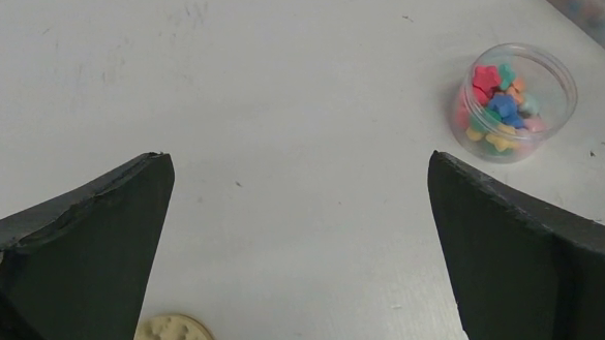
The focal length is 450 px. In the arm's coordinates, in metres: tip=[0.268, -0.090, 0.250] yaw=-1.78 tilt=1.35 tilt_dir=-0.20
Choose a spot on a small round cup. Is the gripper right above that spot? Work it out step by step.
Small round cup: pixel (501, 132)
Where the gripper would land: (318, 264)
Error right in the image ~ 0.142 m
Error up in the image ~ 0.086 m
Image right, in the arm's axes = (cos(yaw), sin(yaw)) = (cos(-1.78), sin(-1.78)) = (-0.208, -0.978)
Image up, in the arm's axes = (-sin(yaw), cos(yaw)) = (0.978, -0.208)
Move = error right * image right + error up * image up = 0.142 * (-0.208, -0.978) + 0.086 * (0.978, -0.208) = (0.055, -0.157) m
Target = tip + move = (0.268, -0.090) + (0.055, -0.157) = (0.323, -0.247) m
Distance to move = sqrt(0.055**2 + (-0.157)**2) = 0.166 m
Lined up (within 0.02 m)? 0.166 >= 0.02, so no
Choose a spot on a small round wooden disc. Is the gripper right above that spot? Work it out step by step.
Small round wooden disc: pixel (162, 329)
Where the gripper would land: (318, 264)
Error right in the image ~ -0.119 m
Error up in the image ~ -0.048 m
Image right, in the arm's axes = (cos(yaw), sin(yaw)) = (cos(-1.78), sin(-1.78)) = (-0.208, -0.978)
Image up, in the arm's axes = (-sin(yaw), cos(yaw)) = (0.978, -0.208)
Move = error right * image right + error up * image up = -0.119 * (-0.208, -0.978) + (-0.048) * (0.978, -0.208) = (-0.022, 0.126) m
Target = tip + move = (0.268, -0.090) + (-0.022, 0.126) = (0.246, 0.036) m
Distance to move = sqrt((-0.022)**2 + 0.126**2) = 0.128 m
Lined up (within 0.02 m)? 0.128 >= 0.02, so no
